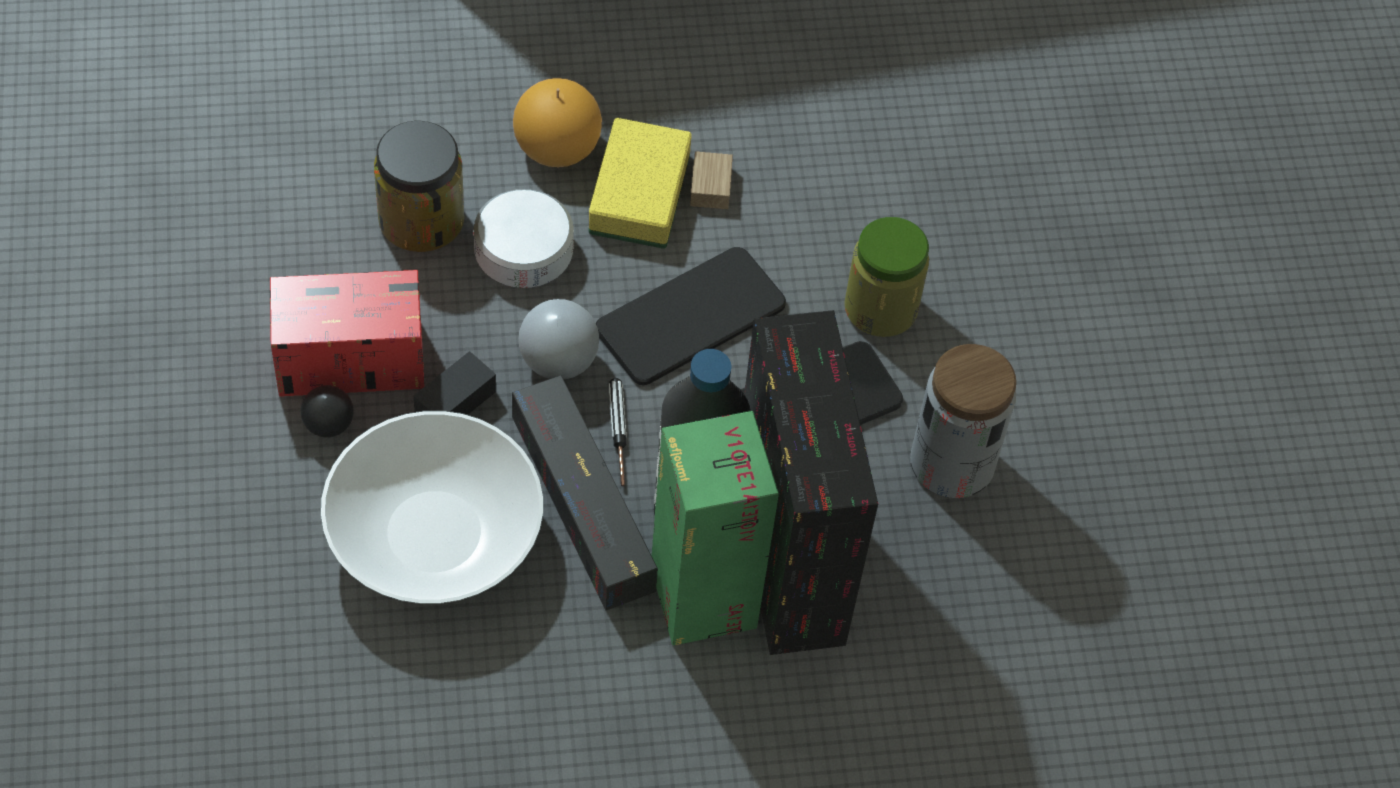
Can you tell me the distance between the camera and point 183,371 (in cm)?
210.6

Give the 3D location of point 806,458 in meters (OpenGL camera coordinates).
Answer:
(0.077, -0.046, -1.829)

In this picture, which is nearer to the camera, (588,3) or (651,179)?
(651,179)

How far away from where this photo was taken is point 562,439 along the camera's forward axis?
2.04 m

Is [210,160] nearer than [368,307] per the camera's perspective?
No

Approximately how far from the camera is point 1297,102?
232.6cm

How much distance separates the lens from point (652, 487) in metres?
2.07

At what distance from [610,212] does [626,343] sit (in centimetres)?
12.1

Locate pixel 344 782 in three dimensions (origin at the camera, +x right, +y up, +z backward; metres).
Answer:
(-0.268, -0.293, -1.919)

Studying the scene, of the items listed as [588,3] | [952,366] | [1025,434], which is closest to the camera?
[952,366]

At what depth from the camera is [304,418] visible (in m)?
2.06

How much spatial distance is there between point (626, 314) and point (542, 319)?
100mm

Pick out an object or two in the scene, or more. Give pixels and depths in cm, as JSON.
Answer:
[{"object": "screwdriver", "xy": [618, 421], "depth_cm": 209.0}, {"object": "ball", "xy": [327, 411], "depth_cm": 204.6}]

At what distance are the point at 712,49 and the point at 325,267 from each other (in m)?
0.42

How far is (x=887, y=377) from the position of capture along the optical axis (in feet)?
6.99

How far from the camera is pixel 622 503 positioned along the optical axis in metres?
2.02

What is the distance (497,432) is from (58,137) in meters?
0.51

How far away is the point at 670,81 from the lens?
2.30 meters
